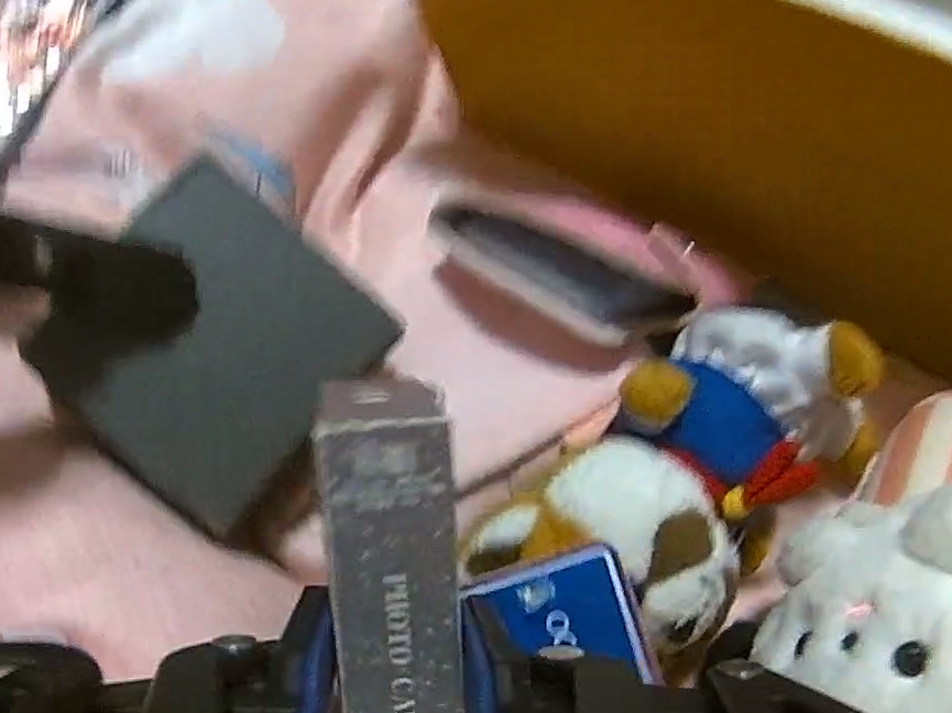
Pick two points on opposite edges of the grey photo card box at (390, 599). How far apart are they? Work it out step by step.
Actual size ≈ 1.7 cm
Edges: (330, 605), (459, 594)
Size in the image = sqrt((459 - 330)^2 + (605 - 594)^2) = 129 px
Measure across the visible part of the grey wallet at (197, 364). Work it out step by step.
Actual size ≈ 6.9 cm
Edges: (115, 462), (305, 238)
Size in the image = sqrt((305 - 115)^2 + (462 - 238)^2) = 294 px
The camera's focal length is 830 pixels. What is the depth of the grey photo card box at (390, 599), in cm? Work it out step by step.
Distance from the camera = focal length * actual size / size in the image = 830 * 1.7 / 129 = 10.9 cm
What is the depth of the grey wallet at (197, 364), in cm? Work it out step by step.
Distance from the camera = focal length * actual size / size in the image = 830 * 6.9 / 294 = 19.5 cm
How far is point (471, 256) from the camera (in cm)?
23.2
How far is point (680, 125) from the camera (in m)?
0.226
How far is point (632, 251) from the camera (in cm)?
22.5
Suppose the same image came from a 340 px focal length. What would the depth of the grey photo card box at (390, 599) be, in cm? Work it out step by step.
Distance from the camera = focal length * actual size / size in the image = 340 * 1.7 / 129 = 4.5 cm
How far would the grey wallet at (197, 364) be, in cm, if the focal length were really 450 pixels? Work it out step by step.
Distance from the camera = focal length * actual size / size in the image = 450 * 6.9 / 294 = 10.6 cm
